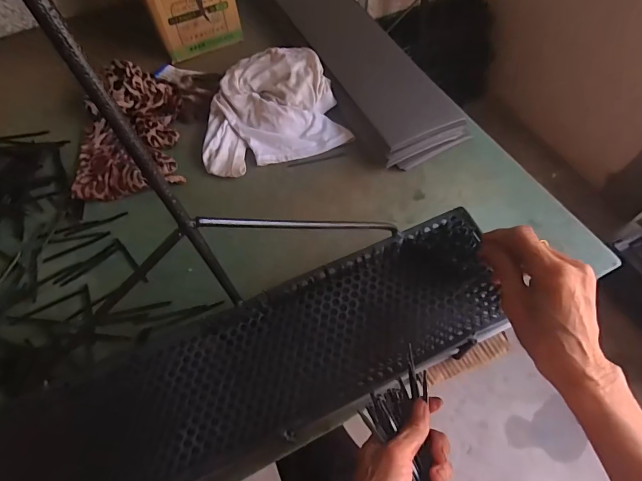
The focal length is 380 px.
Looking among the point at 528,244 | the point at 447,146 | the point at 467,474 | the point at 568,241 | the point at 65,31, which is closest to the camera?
the point at 65,31

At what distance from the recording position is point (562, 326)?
0.957 feet

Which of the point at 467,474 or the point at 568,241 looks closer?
the point at 568,241

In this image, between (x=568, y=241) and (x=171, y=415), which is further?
(x=568, y=241)

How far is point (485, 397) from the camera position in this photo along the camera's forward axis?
102.2 centimetres

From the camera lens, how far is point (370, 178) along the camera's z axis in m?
0.62

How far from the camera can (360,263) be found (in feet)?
1.48

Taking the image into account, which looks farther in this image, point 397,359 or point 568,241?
point 568,241

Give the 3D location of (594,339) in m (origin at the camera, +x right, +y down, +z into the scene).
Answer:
(0.212, 0.077, 0.296)

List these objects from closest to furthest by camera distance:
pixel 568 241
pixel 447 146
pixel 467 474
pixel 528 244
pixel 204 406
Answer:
1. pixel 528 244
2. pixel 204 406
3. pixel 568 241
4. pixel 447 146
5. pixel 467 474

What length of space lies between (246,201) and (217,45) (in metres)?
0.41

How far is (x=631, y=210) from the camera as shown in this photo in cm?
127.6

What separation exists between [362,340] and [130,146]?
0.992 feet

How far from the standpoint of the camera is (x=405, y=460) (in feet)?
1.00

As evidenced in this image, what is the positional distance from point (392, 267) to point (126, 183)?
1.429 feet

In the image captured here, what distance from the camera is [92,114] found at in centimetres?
67.2

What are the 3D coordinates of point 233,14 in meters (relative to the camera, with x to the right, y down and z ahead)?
(-0.176, -0.454, 0.767)

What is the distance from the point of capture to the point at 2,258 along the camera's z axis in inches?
21.86

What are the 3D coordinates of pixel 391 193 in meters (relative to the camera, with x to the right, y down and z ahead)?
(0.113, -0.074, 0.607)

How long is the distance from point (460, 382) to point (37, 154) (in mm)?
1090

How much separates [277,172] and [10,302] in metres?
0.43

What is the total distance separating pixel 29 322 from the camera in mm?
525

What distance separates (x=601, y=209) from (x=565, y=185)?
139mm
